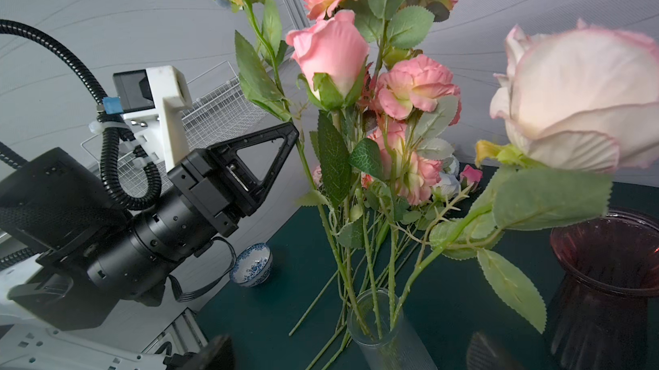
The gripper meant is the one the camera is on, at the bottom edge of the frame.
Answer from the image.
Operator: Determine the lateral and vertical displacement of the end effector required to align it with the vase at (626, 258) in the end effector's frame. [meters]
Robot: right by 0.291; down by 0.091
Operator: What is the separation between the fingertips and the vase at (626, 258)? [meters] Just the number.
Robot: 0.347
